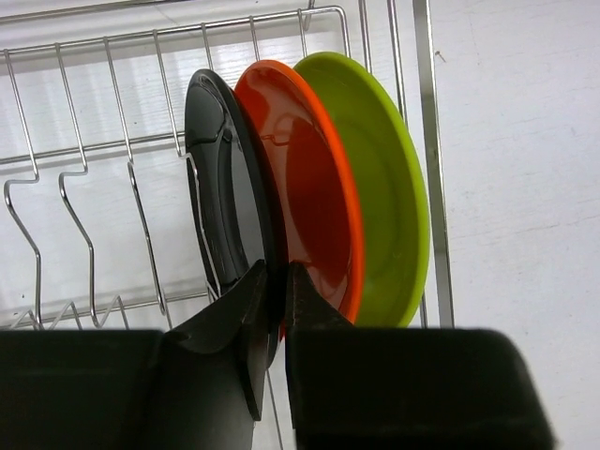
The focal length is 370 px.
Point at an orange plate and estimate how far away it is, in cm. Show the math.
Location: (311, 171)
Opposite edges: (270, 60), (354, 319)
Size in pixels = sqrt((354 - 270)^2 + (319 - 60)^2) = 272 px
Actual size: about 11.1 cm
Distance from the camera = focal length * actual size / size in pixels = 370 * 11.1 / 272 = 15.1 cm
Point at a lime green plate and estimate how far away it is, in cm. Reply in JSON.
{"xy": [367, 119], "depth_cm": 16.1}
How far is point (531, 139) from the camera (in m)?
0.28
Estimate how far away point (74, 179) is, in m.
0.26
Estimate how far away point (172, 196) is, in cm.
26.6
